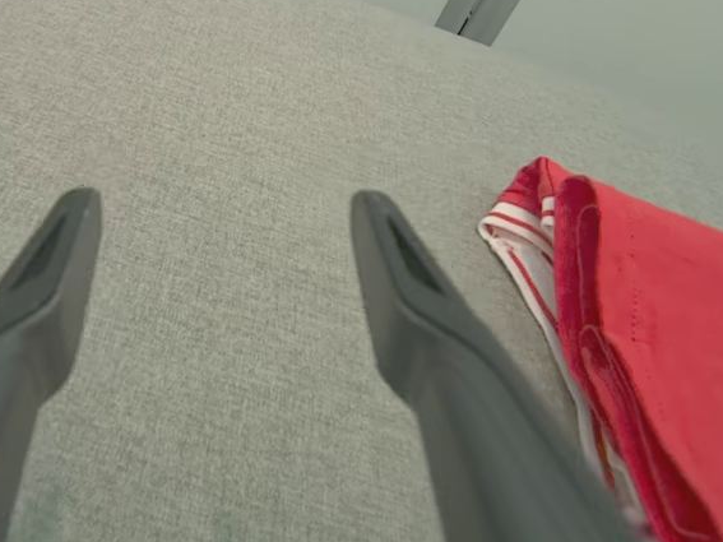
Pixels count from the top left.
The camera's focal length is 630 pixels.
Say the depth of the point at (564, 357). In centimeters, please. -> 24.4 cm.
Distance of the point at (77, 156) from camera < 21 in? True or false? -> True.
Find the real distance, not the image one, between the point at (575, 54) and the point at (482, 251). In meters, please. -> 0.610 m.
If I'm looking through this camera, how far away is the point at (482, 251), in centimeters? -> 27.1 cm.
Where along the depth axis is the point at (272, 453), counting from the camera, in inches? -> 7.1 in.
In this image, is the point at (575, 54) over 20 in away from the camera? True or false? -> True.
